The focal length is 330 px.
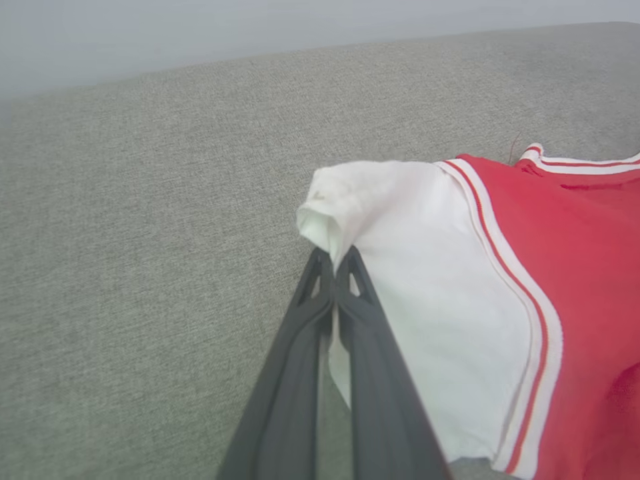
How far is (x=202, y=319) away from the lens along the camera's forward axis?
0.16 m

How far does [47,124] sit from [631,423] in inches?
15.25

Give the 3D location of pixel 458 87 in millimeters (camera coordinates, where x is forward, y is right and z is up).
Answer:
(263, 117, 130)

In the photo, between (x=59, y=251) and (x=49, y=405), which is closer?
(x=49, y=405)

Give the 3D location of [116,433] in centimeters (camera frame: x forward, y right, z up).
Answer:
(13.9, -8.2, -7.9)

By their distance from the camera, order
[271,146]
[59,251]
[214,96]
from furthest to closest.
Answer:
[214,96] → [271,146] → [59,251]

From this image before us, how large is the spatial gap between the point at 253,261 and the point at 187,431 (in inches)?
3.12

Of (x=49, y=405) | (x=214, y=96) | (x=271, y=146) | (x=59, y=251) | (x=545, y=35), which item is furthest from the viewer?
(x=545, y=35)

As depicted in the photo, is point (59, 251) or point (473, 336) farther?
point (59, 251)

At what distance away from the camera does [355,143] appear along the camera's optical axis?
22.0cm

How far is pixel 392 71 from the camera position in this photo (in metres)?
0.28

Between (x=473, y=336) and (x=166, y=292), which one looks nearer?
(x=473, y=336)

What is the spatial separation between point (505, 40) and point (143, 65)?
421mm

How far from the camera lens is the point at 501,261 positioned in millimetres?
168

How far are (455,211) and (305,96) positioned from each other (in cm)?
14.7

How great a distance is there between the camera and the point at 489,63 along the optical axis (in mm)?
289

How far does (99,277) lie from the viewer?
172 millimetres

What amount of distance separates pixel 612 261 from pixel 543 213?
4.7 centimetres

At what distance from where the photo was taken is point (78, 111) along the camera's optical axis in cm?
24.3

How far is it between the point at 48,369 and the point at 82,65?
15.14 inches

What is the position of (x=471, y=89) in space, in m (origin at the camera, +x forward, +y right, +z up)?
(0.261, 0.128, 0.128)

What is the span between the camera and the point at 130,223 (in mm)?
188

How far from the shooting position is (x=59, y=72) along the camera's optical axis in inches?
15.18
